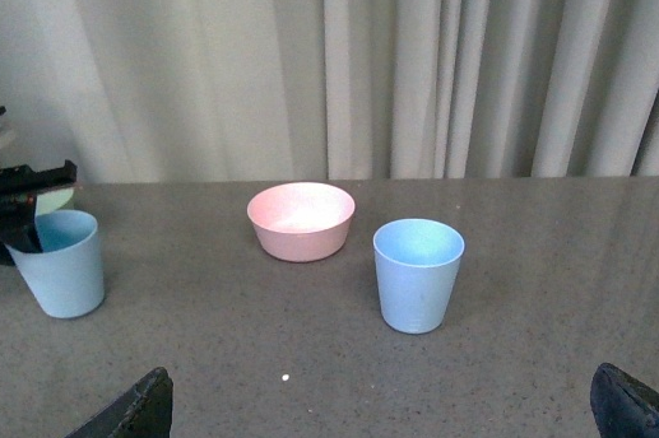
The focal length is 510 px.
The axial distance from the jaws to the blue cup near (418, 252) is 344 millimetres.
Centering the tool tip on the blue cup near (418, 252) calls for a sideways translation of 66 millimetres to the right.
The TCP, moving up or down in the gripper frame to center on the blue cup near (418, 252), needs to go 159 millimetres down.
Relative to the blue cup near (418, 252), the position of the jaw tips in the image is lower.
